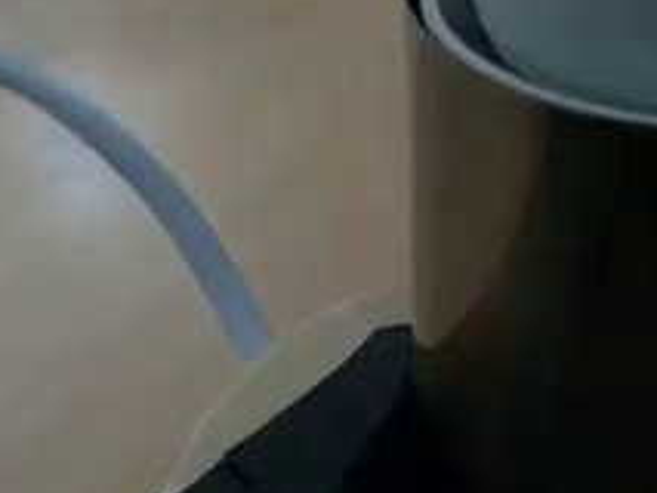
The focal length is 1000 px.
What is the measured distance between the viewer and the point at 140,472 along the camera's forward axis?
118 millimetres

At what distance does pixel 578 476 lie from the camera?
0.068 m

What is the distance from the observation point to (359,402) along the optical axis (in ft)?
0.286

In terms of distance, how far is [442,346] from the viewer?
7.2 cm

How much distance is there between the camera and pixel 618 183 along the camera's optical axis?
2.14 inches

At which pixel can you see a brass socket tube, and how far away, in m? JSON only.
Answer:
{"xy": [640, 355], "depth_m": 0.061}

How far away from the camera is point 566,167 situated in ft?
0.182

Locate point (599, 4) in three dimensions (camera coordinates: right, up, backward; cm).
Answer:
(1.5, 1.3, -5.3)

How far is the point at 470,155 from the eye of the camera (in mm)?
61

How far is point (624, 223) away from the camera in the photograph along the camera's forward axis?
0.183ft
